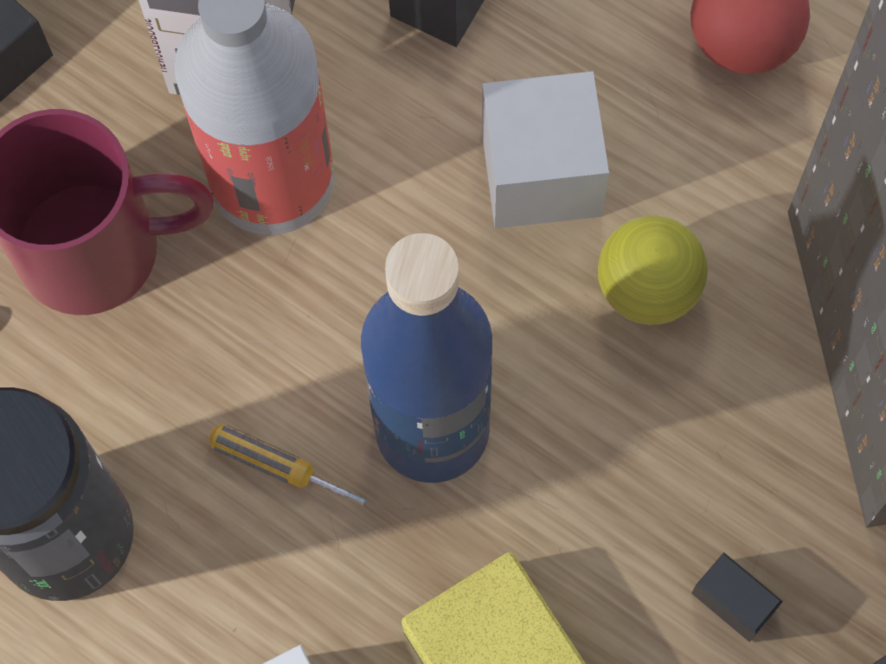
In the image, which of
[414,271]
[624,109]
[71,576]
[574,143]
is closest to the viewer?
[414,271]

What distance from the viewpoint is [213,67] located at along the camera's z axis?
913 mm

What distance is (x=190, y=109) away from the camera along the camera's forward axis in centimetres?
93.9

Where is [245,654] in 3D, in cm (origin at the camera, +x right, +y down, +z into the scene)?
(-9.9, 16.2, 98.4)

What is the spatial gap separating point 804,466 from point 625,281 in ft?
0.441

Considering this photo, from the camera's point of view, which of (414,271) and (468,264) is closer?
(414,271)

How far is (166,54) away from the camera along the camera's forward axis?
104.1 centimetres

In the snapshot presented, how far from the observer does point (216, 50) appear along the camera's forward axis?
0.906 m

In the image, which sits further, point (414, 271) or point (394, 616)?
point (394, 616)

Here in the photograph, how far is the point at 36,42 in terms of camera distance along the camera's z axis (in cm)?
107.2

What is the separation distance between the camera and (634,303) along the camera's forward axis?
99.9 cm

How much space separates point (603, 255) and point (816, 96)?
16.9cm

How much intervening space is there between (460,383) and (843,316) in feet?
0.712

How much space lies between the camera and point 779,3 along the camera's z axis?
103.7 cm

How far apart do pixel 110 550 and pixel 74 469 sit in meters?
0.104

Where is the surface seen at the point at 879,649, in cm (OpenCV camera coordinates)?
(21.8, 15.9, 98.0)

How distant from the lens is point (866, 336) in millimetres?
937

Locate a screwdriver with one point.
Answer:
[271,460]

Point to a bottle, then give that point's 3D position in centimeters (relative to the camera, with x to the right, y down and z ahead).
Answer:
(427,364), at (-0.7, 1.4, 85.9)
